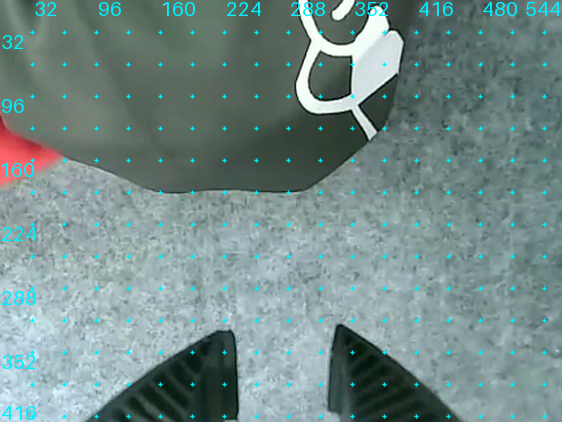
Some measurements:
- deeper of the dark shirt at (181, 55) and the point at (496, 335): point at (496, 335)
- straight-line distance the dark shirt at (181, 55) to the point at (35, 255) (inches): 4
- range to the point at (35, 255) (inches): 9
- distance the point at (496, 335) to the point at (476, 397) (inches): 1
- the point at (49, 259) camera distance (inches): 9
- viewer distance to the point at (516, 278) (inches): 8
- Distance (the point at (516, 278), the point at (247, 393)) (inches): 4
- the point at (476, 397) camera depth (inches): 9
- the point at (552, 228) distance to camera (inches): 8
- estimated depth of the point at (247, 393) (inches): 9
